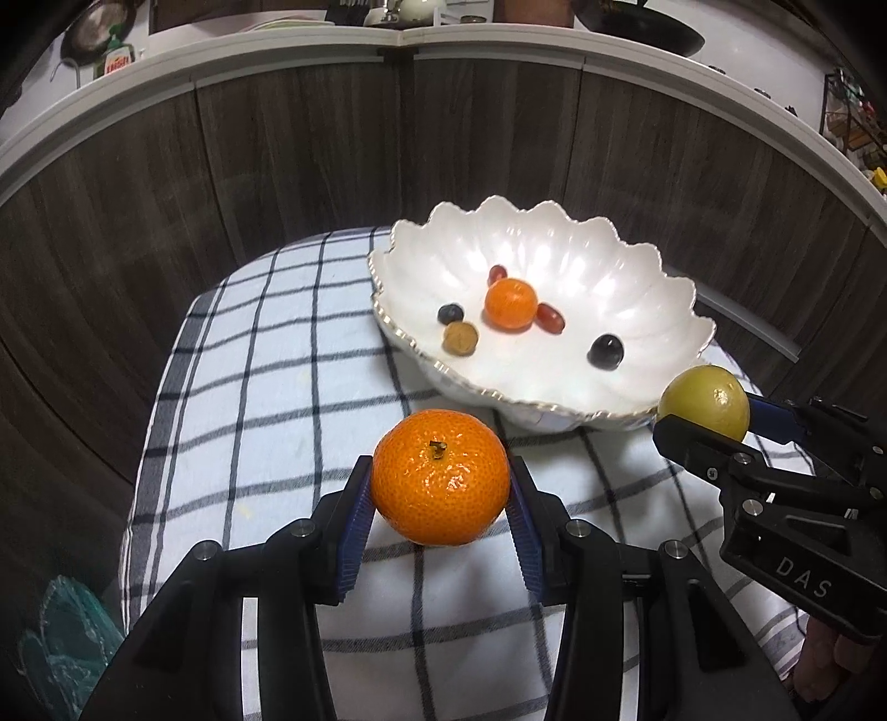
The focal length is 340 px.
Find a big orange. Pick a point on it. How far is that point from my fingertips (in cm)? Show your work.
Where the fingertips would meet: pixel (438, 466), depth ≈ 13.1 cm
Big orange: pixel (438, 484), depth ≈ 9.0 cm
Ahead = object depth − fingertip depth = 9.0 − 13.1 = -4.1 cm
Right of the fingertips ≈ 0.0 cm
Down from the fingertips ≈ -0.5 cm
Straight-line distance = √(ahead² + right² + down²) = √((-4.1)² + 0.0² + (-0.5)²) = 4.1 cm
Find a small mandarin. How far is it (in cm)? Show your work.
Position in the image: (513, 301)
Opposite edges: (485, 298), (536, 309)
Span in pixels = √((536 − 485)² + (309 − 298)²) = 52 px
Real span ≈ 4.3 cm
Depth = focal length × real span / span in pixels = 340 × 4.3 / 52 = 28.1 cm
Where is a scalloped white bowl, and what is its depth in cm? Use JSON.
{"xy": [605, 284], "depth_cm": 32.1}
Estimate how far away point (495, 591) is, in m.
0.156
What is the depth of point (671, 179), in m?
0.399
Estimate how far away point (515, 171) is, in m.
0.563
